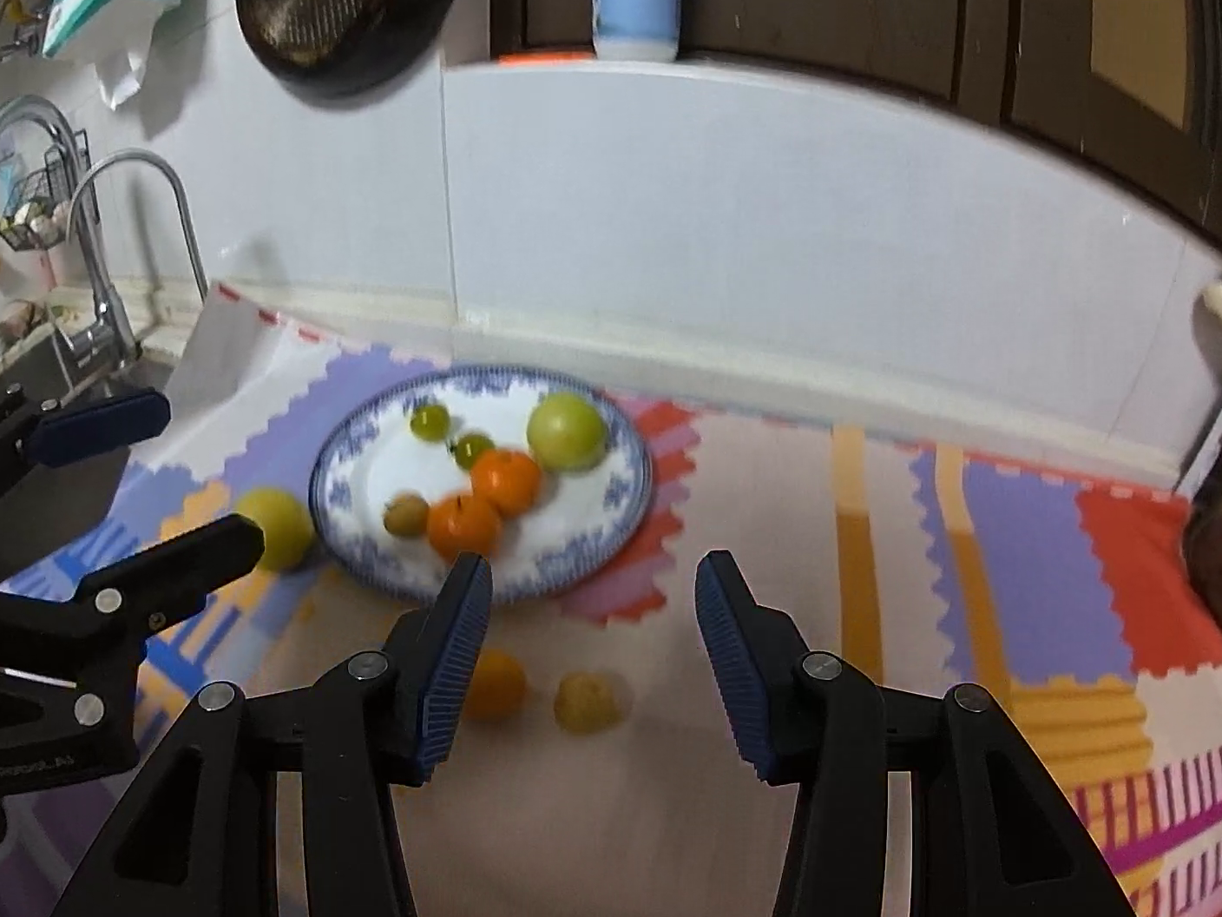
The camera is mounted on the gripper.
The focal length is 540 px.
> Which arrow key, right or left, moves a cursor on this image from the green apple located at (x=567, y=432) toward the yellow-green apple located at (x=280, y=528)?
Left
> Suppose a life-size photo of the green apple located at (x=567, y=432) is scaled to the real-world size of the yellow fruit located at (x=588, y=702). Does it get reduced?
Yes
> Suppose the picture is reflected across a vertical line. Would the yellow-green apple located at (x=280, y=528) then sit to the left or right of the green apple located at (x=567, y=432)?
Right
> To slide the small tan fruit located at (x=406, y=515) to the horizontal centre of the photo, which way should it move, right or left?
Right
